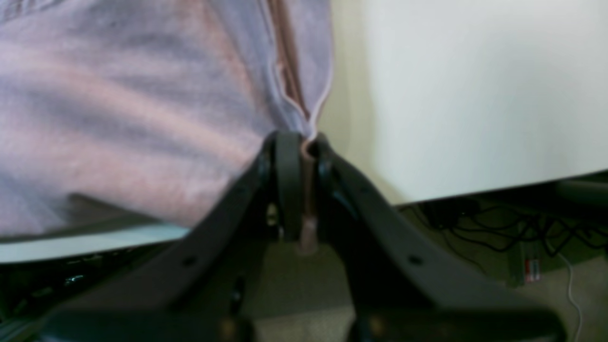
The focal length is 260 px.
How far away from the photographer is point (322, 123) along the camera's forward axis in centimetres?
11.1

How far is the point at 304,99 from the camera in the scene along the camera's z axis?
4.28 inches

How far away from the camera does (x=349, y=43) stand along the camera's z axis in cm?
11.2

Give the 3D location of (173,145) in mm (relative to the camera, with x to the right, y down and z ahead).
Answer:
(-57, -11, 113)

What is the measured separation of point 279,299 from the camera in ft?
2.62

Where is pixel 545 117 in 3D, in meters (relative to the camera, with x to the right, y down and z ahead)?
(0.111, -0.025, 0.120)

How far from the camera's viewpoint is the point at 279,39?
0.11 m

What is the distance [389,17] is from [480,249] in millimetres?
855

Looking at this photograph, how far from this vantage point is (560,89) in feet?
0.39

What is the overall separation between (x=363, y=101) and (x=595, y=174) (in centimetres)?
11.9

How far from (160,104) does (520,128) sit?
0.536 feet

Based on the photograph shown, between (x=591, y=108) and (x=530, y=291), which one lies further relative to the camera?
(x=530, y=291)

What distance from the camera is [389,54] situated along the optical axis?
114mm

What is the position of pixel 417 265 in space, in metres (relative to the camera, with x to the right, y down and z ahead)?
(0.024, 0.020, 0.055)

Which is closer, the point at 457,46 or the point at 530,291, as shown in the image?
the point at 457,46

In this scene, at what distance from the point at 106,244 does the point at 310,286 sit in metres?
0.76

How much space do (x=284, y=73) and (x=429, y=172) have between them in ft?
0.26

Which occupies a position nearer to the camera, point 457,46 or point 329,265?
point 457,46

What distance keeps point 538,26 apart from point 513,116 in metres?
0.04

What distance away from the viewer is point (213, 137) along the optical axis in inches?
4.49

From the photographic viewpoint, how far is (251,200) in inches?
3.10
